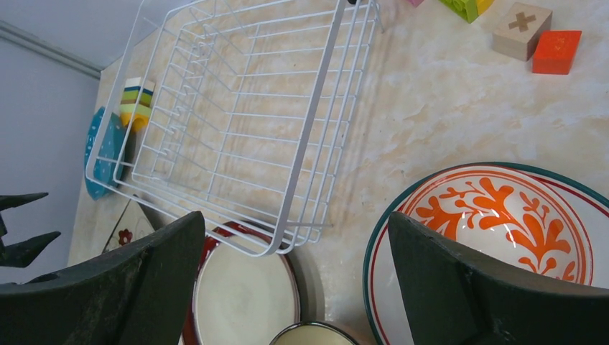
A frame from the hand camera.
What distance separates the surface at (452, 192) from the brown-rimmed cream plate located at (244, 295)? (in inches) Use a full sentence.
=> The real-world distance between the surface at (452, 192) and the brown-rimmed cream plate located at (244, 295) is approximately 11.0 in.
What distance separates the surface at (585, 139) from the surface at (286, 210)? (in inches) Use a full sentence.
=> The real-world distance between the surface at (585, 139) and the surface at (286, 210) is approximately 9.4 in.
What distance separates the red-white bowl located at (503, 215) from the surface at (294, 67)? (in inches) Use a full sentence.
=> The real-world distance between the red-white bowl located at (503, 215) and the surface at (294, 67) is approximately 12.4 in.
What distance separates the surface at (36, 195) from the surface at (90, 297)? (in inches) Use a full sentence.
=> The real-world distance between the surface at (36, 195) and the surface at (90, 297) is approximately 24.6 in.
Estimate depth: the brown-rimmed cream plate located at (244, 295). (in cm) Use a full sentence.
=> The brown-rimmed cream plate located at (244, 295) is at a depth of 39.1 cm.
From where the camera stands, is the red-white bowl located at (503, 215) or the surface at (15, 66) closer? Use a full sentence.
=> Between the red-white bowl located at (503, 215) and the surface at (15, 66), the one closer to the camera is the red-white bowl located at (503, 215).
